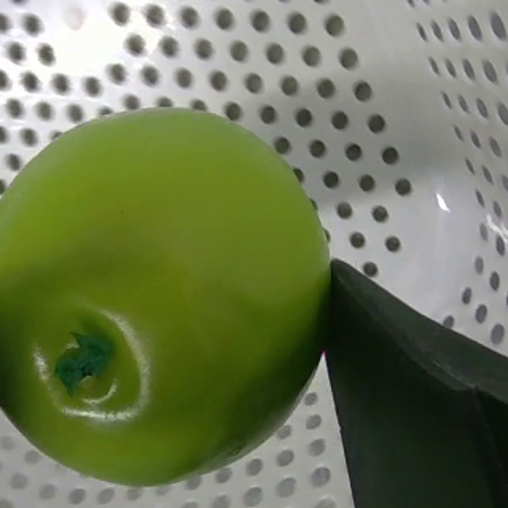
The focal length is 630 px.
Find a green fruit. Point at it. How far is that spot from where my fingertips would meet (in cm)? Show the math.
Where the fingertips would meet: pixel (155, 275), depth ≈ 14.9 cm
Green fruit: pixel (150, 279), depth ≈ 10.5 cm
Forward = object depth - fingertip depth = 10.5 - 14.9 = -4.4 cm
Right of the fingertips ≈ 0.1 cm
Down from the fingertips ≈ -0.5 cm
Straight-line distance = √(forward² + right² + down²) = √((-4.4)² + 0.1² + (-0.5)²) = 4.4 cm
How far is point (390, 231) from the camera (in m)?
0.219
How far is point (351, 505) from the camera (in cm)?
19.8
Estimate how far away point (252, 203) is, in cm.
11.5
